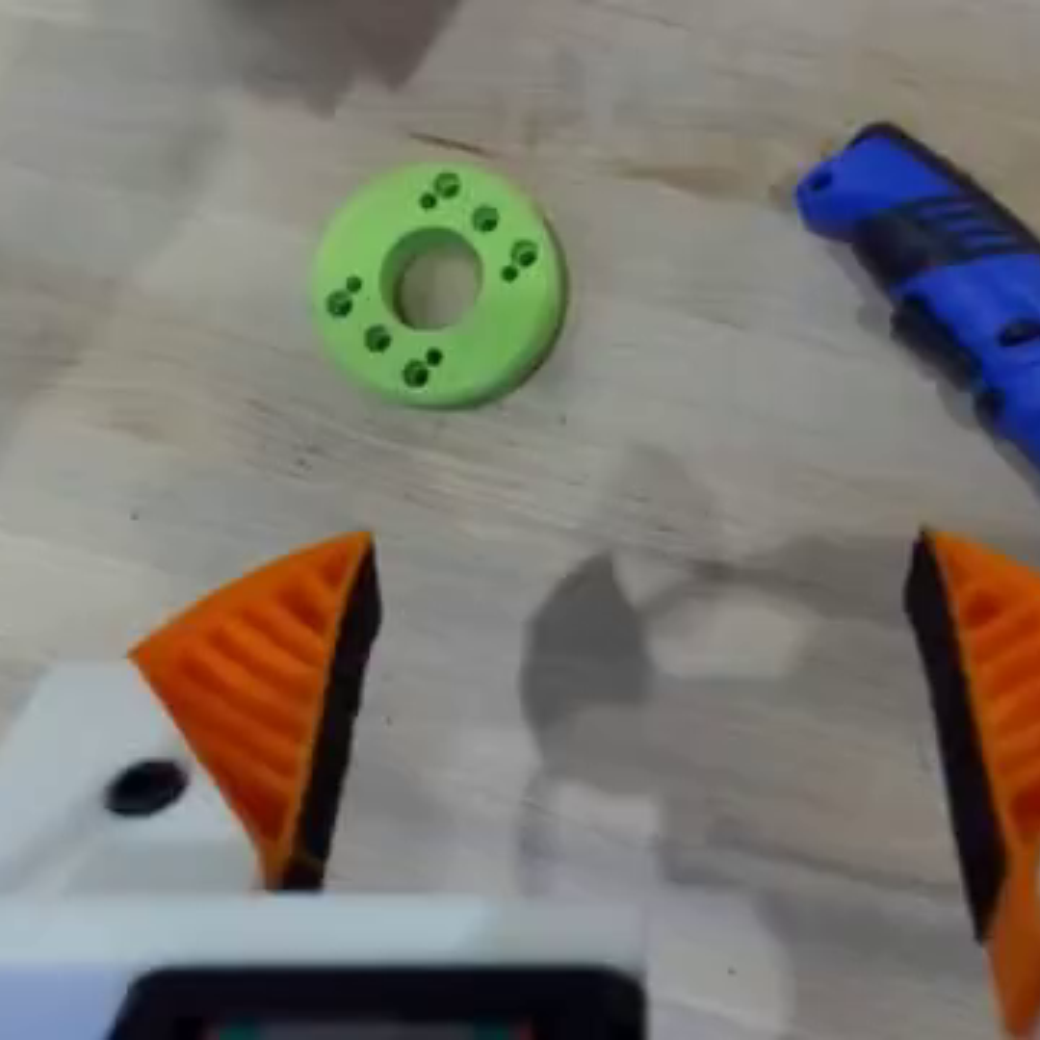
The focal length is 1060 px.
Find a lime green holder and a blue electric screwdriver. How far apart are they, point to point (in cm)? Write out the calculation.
Lime green holder: pixel (434, 203), depth ≈ 38.4 cm
Blue electric screwdriver: pixel (995, 313), depth ≈ 33.6 cm
Gap in the image plane ≈ 19.3 cm
Depth gap = 38.4 − 33.6 = 4.8 cm
Total distance = √(gap in the image plane² + depth gap²) = √(19.3² + 4.8²) = 19.9 cm
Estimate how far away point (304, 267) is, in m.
0.402
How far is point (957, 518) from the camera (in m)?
0.375
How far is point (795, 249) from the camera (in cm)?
38.8
